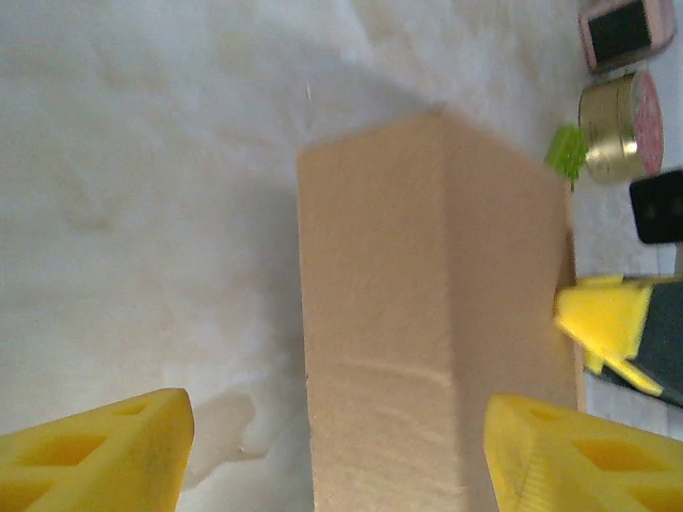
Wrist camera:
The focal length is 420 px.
> Pixel (552, 432) and the box at (427, 320): which of them is farther from the lens?
box at (427, 320)
> Is distance camera to pixel (148, 291) smaller than 20 centimeters?
Yes.
> What's the range from the camera to pixel (626, 53)? In cm, please.
36.1
> Depth to pixel (417, 41), please. In cm, please.
22.2
> Tell me the distance from the viewpoint to pixel (576, 426). In cm, please.
7.4
> For pixel (522, 371) and pixel (104, 465), whose distance to the camera is larger?
pixel (522, 371)
> how far the box at (427, 320) from pixel (626, 53)
In cm, please.
39.1
